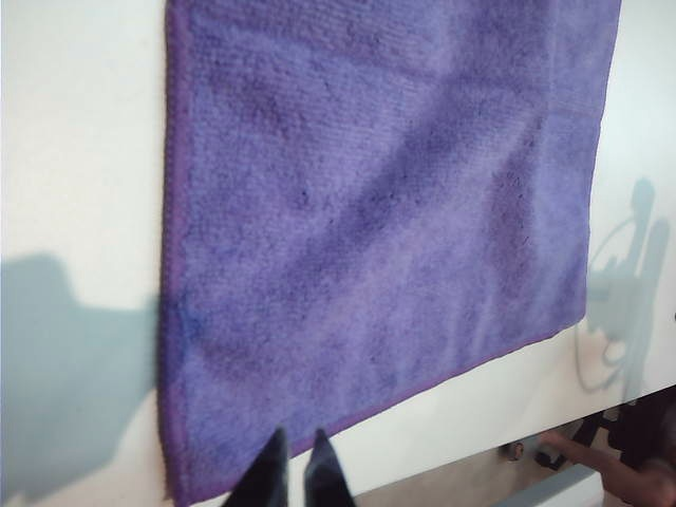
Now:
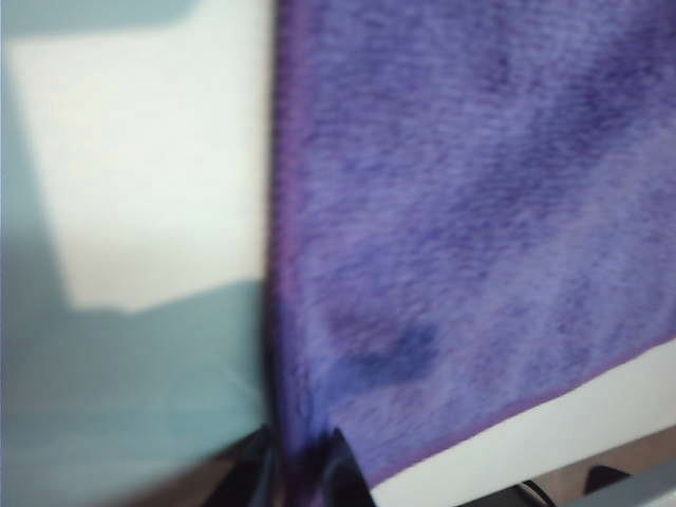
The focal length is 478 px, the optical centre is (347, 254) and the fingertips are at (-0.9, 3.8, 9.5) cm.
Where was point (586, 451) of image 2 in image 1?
[416, 468]
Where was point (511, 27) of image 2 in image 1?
[305, 176]
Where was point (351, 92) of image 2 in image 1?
[210, 210]
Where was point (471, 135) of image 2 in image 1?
[289, 233]
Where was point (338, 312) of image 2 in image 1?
[209, 343]
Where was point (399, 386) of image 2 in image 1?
[253, 396]
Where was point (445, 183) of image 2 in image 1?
[275, 261]
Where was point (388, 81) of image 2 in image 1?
[232, 204]
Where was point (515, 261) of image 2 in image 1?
[324, 308]
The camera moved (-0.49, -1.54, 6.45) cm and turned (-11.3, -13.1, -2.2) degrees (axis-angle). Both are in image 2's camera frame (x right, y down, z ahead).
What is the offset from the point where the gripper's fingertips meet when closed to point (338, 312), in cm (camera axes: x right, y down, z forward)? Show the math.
Match in image 1: (209, 343)
Lens distortion: small
Without the rotation = (209, 343) rotated by (11.3, 13.1, 2.2) degrees = (322, 243)
Disparity in y = 243 - 312 = -69 px
Pixels from centre = 243 - 254 = -11 px
Depth = (focal length · move down - pixels from centre · move ahead) / disparity = (478 · (-1.54) - (-11) · 6.45) / (-69) = (-736.12 - (-70.95)) / (-69) = -665.17 / (-69) = 9.6 cm
Right of the camera = (x - centre x) · depth / focal length = (338 - 347) · 9.6 / 478 = -0.2 cm
Down from the camera = (y - centre y) · depth / focal length = (312 - 254) · 9.6 / 478 = 1.2 cm
From the fingertips = (right, down, depth) - fingertips = (-0.2, 1.2, 9.6) - (-0.9, 3.8, 9.5) = (0.7, -2.6, 0.1) cm
Between the fingers? no
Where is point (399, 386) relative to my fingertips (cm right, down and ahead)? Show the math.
Match in image 1: (253, 396)
Lens distortion: small
Without the rotation = (253, 396) rotated by (11.3, 13.1, 2.2) degrees = (362, 294)
Disparity in y = 294 - 386 = -92 px
Pixels from centre = 294 - 254 = 40 px
Depth = (focal length · move down - pixels from centre · move ahead) / disparity = (478 · (-1.54) - 40 · 6.45) / (-92) = (-736.12 - 258) / (-92) = -994.12 / (-92) = 10.8 cm
Right of the camera = (x - centre x) · depth / focal length = (399 - 347) · 10.8 / 478 = 1.2 cm
Down from the camera = (y - centre y) · depth / focal length = (386 - 254) · 10.8 / 478 = 3.0 cm
From the fingertips = (right, down, depth) - fingertips = (1.2, 3.0, 10.8) - (-0.9, 3.8, 9.5) = (2.1, -0.8, 1.3) cm
Between the fingers? no
